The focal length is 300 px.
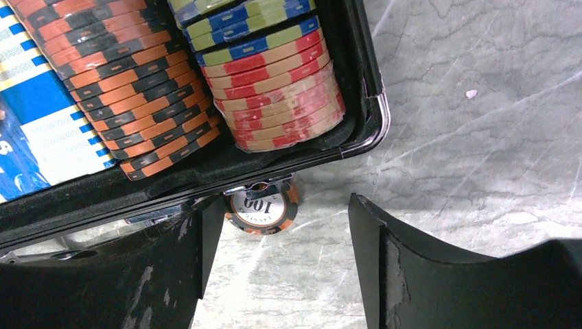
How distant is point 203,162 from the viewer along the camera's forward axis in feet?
0.344

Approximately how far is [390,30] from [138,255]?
4.51 inches

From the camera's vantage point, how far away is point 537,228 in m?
0.155

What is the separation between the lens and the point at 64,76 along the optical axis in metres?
0.085

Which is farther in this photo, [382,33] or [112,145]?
[382,33]

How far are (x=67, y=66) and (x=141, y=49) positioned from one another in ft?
0.067

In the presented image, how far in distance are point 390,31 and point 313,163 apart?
0.061 metres

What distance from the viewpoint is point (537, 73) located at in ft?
0.393

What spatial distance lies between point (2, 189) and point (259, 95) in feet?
0.415

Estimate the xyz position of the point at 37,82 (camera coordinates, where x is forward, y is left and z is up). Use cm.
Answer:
(10.4, 9.1, 2.8)

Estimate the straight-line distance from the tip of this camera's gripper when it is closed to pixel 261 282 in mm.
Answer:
69

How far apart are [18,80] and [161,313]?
0.095 metres

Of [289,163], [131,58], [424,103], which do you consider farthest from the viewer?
[424,103]

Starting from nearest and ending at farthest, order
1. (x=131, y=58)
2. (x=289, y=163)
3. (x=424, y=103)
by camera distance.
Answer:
(x=131, y=58)
(x=289, y=163)
(x=424, y=103)

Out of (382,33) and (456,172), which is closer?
(382,33)

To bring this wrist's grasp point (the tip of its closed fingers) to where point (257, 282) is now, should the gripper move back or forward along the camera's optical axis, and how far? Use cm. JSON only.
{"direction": "forward", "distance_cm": 3.6}

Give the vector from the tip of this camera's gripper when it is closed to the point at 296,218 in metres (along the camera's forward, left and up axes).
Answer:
(0.012, -0.006, -0.011)

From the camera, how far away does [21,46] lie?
0.099 metres

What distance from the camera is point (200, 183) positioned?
108mm

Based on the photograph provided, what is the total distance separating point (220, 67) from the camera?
8.1cm

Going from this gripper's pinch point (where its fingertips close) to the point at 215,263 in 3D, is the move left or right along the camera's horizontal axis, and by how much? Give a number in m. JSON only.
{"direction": "left", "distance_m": 0.044}

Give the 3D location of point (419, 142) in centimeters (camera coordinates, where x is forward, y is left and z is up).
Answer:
(13.7, -5.7, 0.9)

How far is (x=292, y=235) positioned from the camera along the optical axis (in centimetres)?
16.6

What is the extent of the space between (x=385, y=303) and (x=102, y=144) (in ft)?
0.376

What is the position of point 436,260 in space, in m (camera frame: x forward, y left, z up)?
(0.065, -0.031, -0.021)

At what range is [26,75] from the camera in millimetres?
103

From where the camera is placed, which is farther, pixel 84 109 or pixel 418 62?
pixel 418 62
